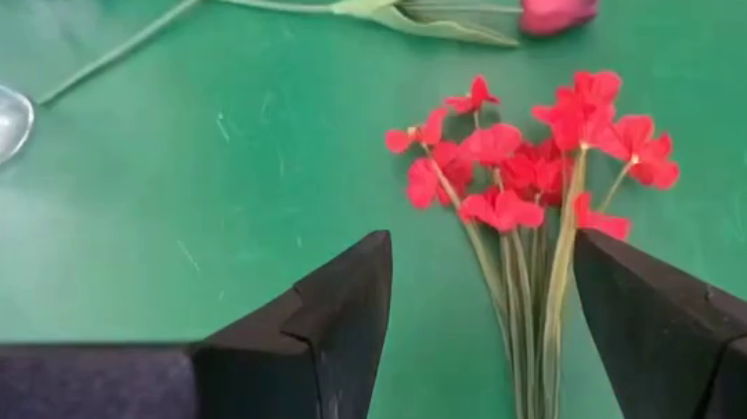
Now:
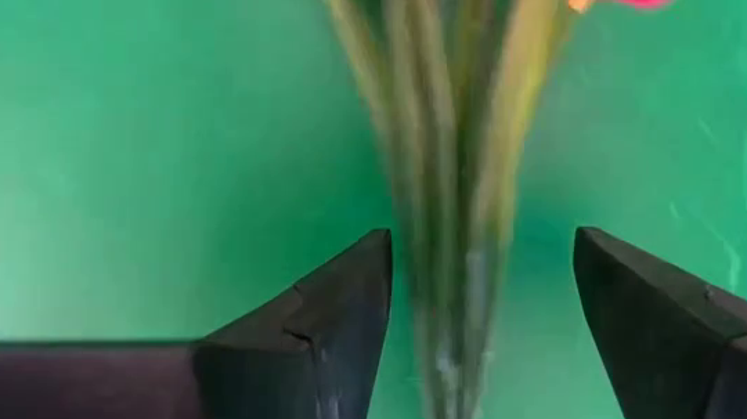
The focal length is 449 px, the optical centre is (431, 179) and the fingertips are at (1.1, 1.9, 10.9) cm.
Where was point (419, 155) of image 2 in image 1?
[515, 309]
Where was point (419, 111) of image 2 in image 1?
[514, 288]
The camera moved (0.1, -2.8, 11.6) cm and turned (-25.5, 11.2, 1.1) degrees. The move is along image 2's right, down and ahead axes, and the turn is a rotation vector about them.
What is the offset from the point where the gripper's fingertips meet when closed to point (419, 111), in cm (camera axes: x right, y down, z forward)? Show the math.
Same point in image 1: (514, 288)
Lens distortion: small, but the parallax is too slight for a reliable depth
Estimated depth ≈ 10.0 cm
Right of the camera = (x - centre x) × depth / focal length = (419 - 431) × 10.0 / 449 = -0.3 cm
Down from the camera = (y - centre y) × depth / focal length = (111 - 179) × 10.0 / 449 = -1.5 cm
From the fingertips = (right, down, depth) - fingertips = (-0.3, -1.5, 10.0) - (1.1, 1.9, 10.9) = (-1.4, -3.4, -0.9) cm
Between the fingers? no
